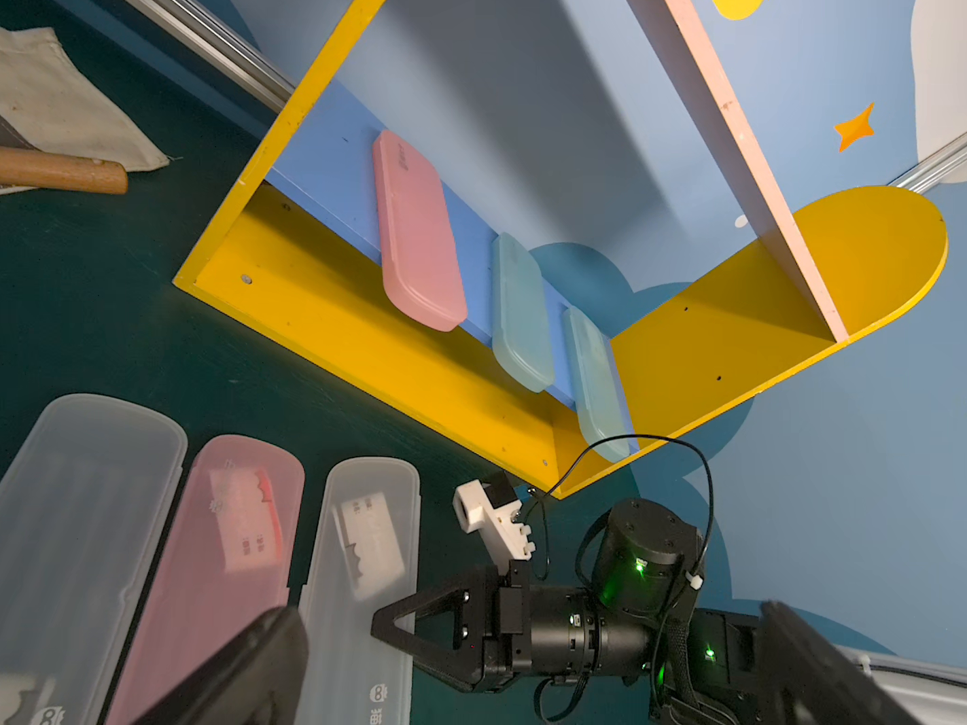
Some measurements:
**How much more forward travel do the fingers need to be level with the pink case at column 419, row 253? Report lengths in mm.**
307 mm

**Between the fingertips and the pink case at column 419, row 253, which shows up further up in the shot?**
the pink case at column 419, row 253

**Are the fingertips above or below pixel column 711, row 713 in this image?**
above

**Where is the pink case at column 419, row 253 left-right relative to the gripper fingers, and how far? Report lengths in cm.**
9.1 cm left

